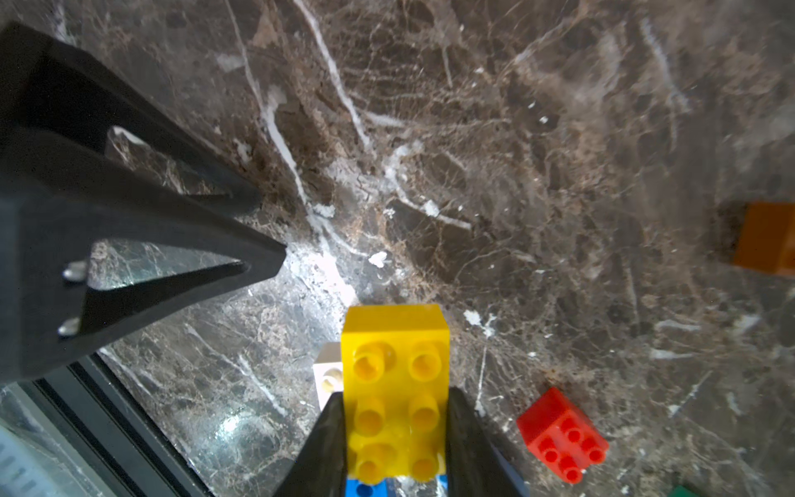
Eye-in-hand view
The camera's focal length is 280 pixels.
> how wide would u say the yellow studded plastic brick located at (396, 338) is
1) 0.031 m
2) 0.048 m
1
